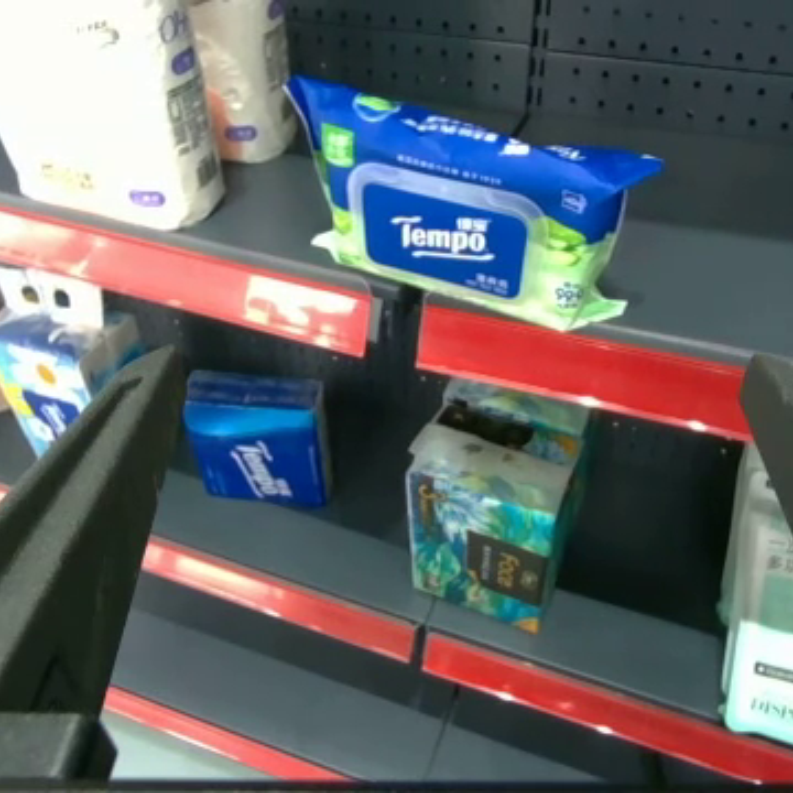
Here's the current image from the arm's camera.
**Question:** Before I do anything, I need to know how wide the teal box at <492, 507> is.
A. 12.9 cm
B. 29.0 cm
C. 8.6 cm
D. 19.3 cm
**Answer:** A.

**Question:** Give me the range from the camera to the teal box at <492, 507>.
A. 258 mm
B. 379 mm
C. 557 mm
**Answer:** C.

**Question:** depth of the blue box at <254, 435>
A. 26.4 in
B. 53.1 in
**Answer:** A.

